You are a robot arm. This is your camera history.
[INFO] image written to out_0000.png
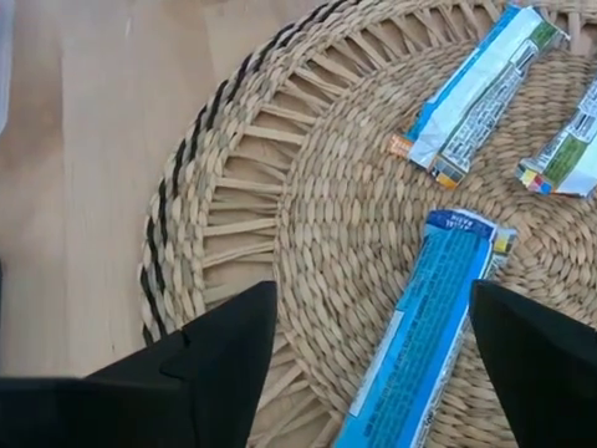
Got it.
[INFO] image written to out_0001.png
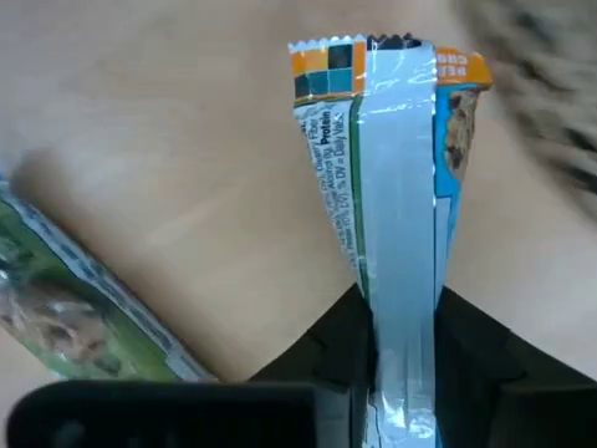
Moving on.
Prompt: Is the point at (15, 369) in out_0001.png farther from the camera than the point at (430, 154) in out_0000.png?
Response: no

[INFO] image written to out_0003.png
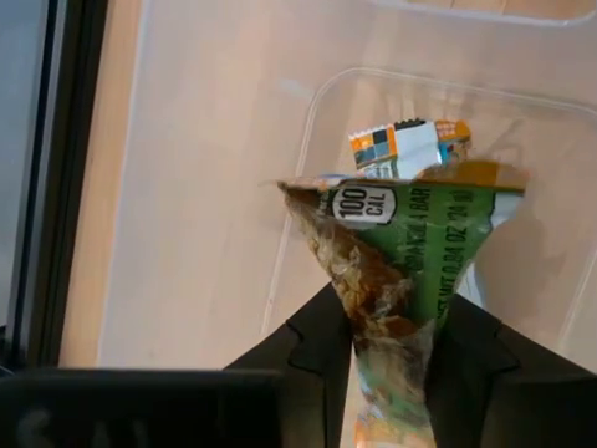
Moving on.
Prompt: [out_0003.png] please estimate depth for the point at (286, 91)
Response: 0.173 m

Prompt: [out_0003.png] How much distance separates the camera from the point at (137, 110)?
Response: 0.214 m

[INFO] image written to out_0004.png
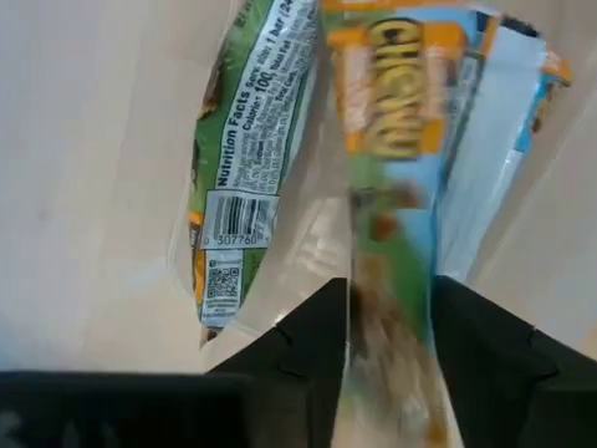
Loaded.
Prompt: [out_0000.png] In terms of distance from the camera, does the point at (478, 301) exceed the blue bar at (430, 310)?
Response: no

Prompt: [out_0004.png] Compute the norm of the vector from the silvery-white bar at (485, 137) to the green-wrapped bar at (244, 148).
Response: 0.063 m

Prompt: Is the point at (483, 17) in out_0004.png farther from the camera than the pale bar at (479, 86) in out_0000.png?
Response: no

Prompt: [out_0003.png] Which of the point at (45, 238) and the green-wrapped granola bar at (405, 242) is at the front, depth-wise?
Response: the green-wrapped granola bar at (405, 242)

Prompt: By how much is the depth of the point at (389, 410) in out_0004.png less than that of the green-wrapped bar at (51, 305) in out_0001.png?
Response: 0.022 m

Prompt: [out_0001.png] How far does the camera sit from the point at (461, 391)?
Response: 0.063 m

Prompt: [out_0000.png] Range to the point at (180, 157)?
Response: 0.231 m

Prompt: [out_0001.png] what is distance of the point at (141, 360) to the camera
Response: 0.124 m

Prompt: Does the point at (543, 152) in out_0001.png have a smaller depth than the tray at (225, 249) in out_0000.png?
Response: yes

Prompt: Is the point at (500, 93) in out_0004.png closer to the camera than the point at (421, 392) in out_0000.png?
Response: yes

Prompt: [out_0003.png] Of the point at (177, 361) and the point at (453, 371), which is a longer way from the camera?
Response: the point at (177, 361)

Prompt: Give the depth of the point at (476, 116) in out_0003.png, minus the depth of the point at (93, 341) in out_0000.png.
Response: -0.068 m

